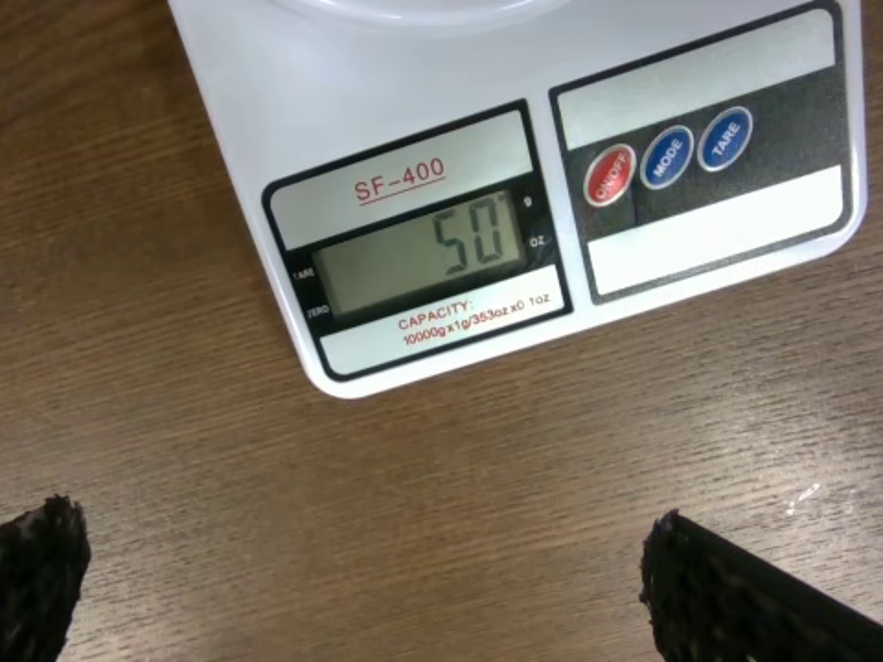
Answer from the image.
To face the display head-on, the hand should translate 21 millimeters right and 26 millimeters up.
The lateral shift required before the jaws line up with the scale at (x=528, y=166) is 38 millimeters right.
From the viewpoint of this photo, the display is 153 millimeters away.
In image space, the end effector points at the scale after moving up.
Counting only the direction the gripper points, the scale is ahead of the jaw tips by 80 millimeters.
